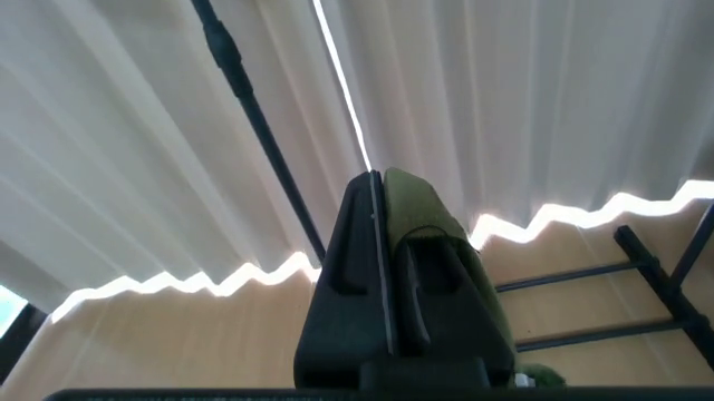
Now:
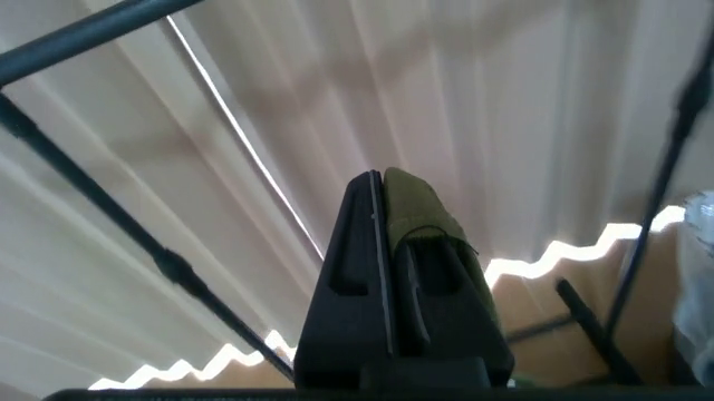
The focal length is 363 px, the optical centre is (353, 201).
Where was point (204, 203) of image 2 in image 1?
[250, 65]
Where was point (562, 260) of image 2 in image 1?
[625, 213]
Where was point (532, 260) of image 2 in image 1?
[592, 208]
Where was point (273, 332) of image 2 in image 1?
[298, 253]
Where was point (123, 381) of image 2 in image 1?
[141, 282]
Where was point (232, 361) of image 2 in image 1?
[251, 280]
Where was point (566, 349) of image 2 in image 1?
[621, 296]
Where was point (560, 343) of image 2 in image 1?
[615, 290]
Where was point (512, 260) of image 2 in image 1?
[568, 206]
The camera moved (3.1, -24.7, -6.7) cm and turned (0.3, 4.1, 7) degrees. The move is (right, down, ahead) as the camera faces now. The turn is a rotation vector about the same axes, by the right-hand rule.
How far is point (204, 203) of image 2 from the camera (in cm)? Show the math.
In image 1: (250, 65)
Lens distortion: small
With the camera's turn undone = (250, 65) rotated by (-0.3, -4.1, -7) degrees = (205, 79)
Parallax in y = 79 − 203 = -124 px
Pixels from centre = 79 − 201 = -122 px
Depth = (focal length × move down − pixels from centre × move ahead) ÷ parallax = (363 × (-24.7) − (-122) × (-6.7)) ÷ (-124) = (-8966.1 − 817.4) ÷ (-124) = -9783.5 ÷ (-124) = 78.9 cm
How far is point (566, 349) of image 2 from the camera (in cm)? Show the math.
In image 1: (621, 296)
Lens distortion: small
With the camera's turn undone = (621, 296) rotated by (-0.3, -4.1, -7) degrees = (592, 263)
Parallax in y = 263 − 349 = -86 px
Pixels from centre = 263 − 201 = 62 px
Depth = (focal length × move down − pixels from centre × move ahead) ÷ parallax = (363 × (-24.7) − 62 × (-6.7)) ÷ (-86) = (-8966.1 − (-415.4)) ÷ (-86) = -8550.7 ÷ (-86) = 99.4 cm
